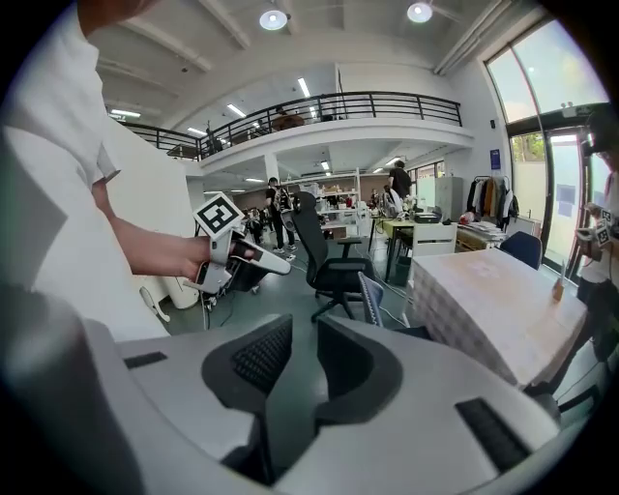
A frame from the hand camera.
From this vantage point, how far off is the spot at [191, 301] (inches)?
61.8 in.
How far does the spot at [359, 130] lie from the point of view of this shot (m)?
2.611 m.
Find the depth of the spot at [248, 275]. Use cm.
26.5 cm.
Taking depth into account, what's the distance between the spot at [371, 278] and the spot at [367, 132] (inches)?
127.4 in.
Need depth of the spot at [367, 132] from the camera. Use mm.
2609 mm.
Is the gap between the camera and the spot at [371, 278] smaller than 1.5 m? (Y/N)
Y.
